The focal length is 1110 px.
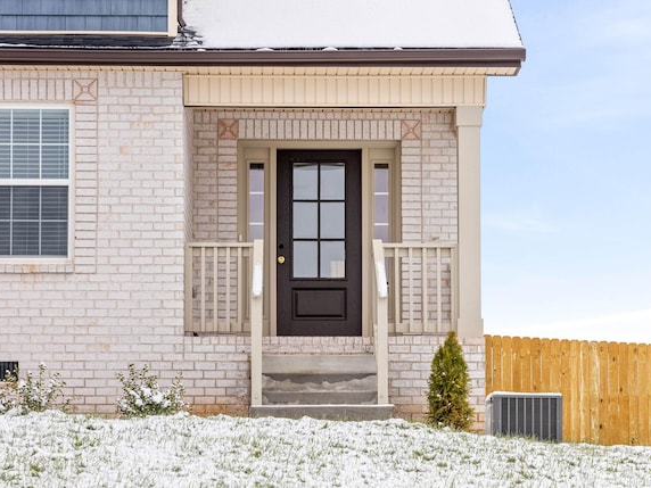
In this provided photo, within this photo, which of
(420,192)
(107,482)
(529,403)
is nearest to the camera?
(107,482)

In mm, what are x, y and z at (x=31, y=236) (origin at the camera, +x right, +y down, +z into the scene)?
(-3435, -93, 12908)

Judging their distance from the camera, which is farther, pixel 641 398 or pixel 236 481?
pixel 641 398

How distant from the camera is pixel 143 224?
12827 mm

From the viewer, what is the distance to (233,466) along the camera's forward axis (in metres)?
8.94

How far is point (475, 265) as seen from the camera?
12976 millimetres

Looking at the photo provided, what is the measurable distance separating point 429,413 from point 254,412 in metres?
1.91

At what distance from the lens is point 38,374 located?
12697mm

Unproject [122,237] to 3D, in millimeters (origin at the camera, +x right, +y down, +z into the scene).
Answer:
(-2356, -79, 12826)

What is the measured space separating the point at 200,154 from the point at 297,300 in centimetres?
234

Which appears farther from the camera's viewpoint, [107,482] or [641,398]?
[641,398]

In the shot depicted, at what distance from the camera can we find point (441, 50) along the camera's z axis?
12451 millimetres

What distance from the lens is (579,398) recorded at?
47.4 feet

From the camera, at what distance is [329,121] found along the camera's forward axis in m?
14.6

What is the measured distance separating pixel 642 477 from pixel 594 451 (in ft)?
3.83

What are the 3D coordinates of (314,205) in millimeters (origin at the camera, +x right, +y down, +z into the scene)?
(-145, -521, 14890)

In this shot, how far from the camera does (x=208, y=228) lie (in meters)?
14.5

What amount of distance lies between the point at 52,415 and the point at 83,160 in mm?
3321

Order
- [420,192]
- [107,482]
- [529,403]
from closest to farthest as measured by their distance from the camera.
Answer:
[107,482], [529,403], [420,192]

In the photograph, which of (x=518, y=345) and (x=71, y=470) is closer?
(x=71, y=470)

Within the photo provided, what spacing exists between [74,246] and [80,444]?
382cm

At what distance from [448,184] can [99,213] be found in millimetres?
4593

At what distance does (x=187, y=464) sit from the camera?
8956 mm
